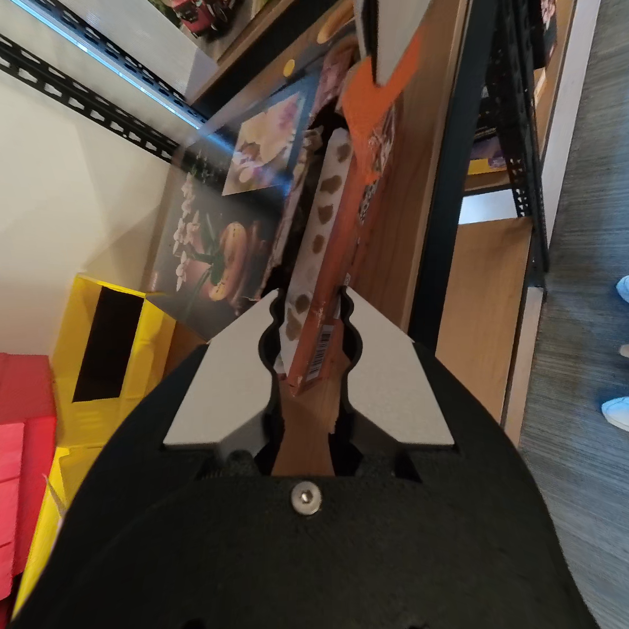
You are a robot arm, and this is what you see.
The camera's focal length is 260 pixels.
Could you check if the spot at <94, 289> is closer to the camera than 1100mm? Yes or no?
yes

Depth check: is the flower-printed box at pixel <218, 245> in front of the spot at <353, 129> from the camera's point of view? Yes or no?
no

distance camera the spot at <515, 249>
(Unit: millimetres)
about 568mm

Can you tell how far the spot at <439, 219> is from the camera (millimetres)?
about 180mm

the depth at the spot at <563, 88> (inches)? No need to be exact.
about 41in

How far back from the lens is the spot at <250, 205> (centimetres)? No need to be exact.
about 19cm

